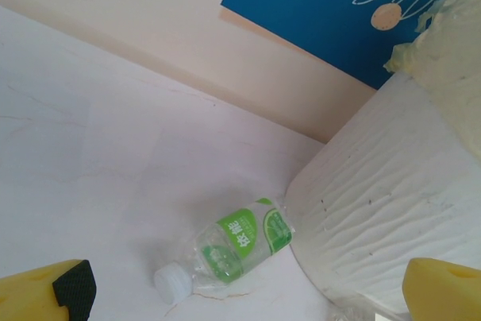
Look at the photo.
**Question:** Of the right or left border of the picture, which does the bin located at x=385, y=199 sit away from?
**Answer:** Left

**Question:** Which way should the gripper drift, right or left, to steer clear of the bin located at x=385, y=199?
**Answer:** Left

